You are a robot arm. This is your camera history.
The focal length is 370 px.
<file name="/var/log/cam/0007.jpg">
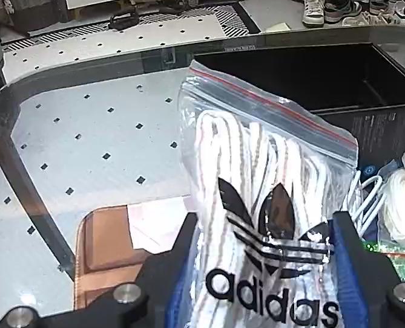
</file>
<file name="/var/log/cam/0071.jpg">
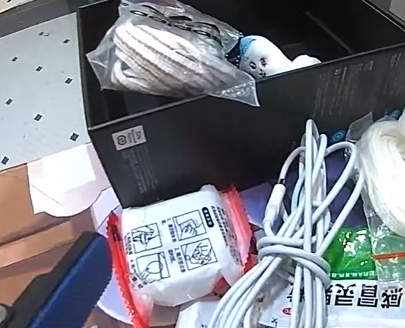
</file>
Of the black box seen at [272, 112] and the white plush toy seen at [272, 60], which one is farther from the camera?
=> white plush toy
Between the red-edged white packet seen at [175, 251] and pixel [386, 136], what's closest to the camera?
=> red-edged white packet seen at [175, 251]
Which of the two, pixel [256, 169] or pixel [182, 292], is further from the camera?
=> pixel [256, 169]
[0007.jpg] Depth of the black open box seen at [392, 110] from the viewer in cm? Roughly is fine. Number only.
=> 22
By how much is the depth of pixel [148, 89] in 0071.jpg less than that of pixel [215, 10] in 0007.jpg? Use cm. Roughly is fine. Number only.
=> 164
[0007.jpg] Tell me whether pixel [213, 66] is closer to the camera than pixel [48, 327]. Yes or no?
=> no
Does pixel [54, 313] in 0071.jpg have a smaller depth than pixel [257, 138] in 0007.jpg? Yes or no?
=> yes
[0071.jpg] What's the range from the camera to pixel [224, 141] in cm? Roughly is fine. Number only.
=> 16
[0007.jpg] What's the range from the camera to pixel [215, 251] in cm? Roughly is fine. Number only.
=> 10
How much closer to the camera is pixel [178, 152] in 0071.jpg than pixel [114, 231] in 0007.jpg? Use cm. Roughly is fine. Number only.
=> 10
